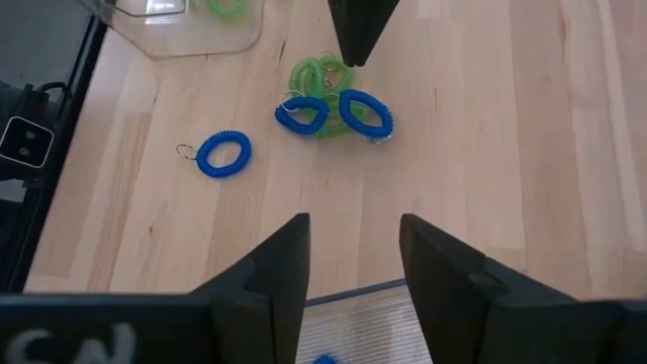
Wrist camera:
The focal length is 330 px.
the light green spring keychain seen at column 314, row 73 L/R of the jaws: left
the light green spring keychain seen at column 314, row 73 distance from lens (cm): 34.1
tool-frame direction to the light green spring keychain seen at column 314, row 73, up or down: up
